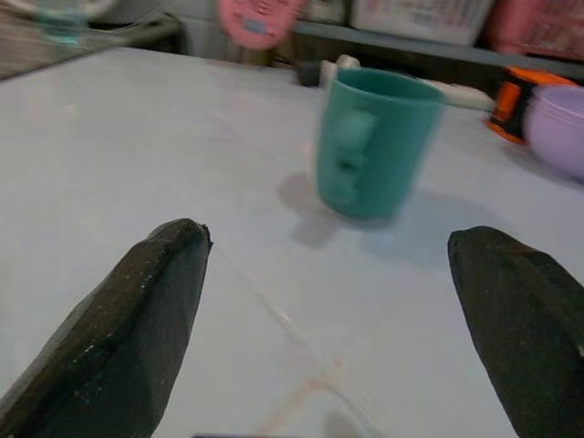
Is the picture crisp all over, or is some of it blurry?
Much of it is blurry
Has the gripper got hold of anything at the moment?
No, it's empty
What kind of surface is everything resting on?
Things are resting on a pale, whitish tabletop with a few faint lines and marks.
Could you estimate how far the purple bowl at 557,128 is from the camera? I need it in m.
~0.401 m
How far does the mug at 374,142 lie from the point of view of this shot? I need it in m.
~0.230 m
